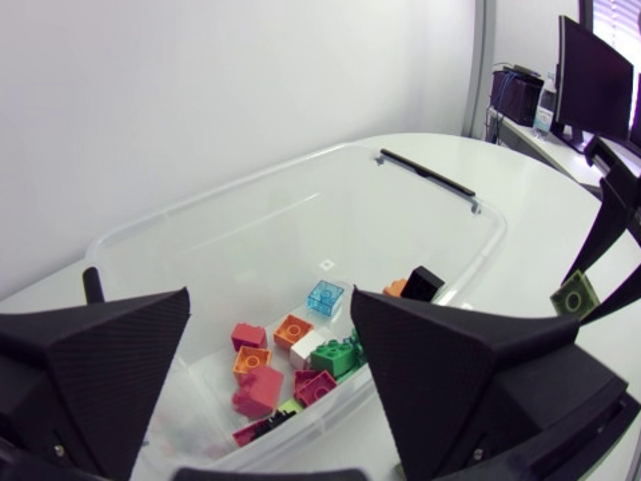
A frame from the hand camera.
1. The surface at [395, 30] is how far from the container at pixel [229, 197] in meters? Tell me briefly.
0.790 m
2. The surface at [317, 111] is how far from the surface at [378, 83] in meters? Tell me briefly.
0.248 m
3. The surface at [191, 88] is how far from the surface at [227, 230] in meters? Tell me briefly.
0.319 m
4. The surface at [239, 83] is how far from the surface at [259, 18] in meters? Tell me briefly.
0.133 m
